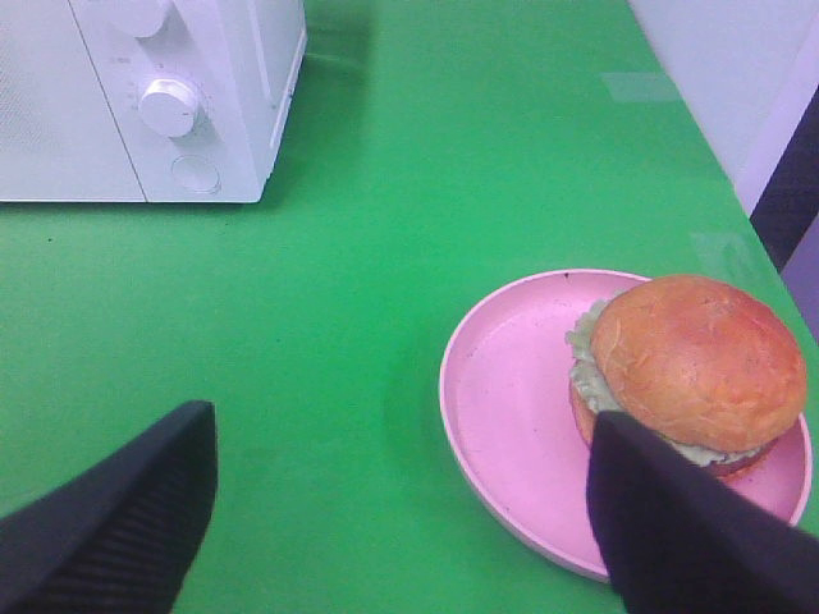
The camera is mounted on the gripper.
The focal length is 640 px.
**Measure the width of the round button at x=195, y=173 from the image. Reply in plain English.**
To fit around the round button at x=195, y=173, the fingers should spread 3.4 cm.

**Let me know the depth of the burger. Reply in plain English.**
The burger has a depth from the camera of 32.2 cm.

